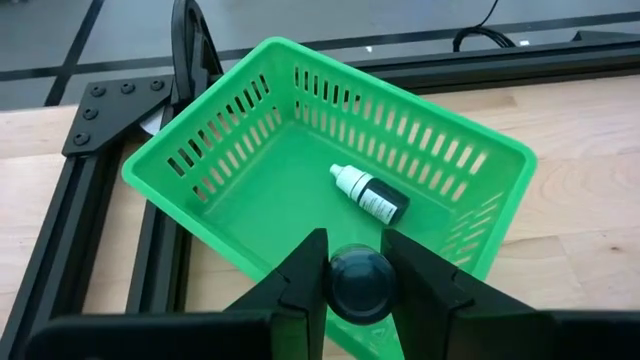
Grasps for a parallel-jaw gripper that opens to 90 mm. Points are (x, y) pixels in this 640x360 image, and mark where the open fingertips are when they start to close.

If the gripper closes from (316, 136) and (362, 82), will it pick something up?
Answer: Yes

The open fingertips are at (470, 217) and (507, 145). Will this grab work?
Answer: No

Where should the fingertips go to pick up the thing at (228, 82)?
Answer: [[224, 295], [270, 249]]

